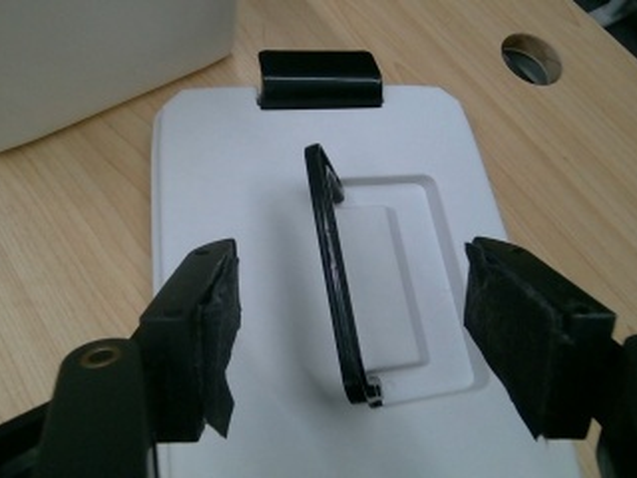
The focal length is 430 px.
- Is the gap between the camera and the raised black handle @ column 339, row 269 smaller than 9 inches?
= yes
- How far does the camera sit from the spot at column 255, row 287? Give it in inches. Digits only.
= 7.7
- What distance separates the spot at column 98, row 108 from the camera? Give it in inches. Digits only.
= 9.2
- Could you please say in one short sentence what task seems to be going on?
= The gripper seems to be positioned to grasp the black handle on the white panel.
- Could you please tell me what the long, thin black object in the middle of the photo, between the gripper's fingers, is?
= A black handle
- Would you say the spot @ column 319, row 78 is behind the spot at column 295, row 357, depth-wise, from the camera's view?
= yes
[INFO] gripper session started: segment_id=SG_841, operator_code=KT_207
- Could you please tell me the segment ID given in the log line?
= SG_841
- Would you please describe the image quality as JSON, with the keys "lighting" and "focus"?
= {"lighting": "dim, soft indoor light", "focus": "slightly soft"}
